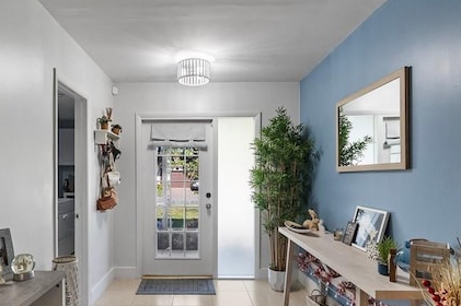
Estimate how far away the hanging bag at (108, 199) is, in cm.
364.1
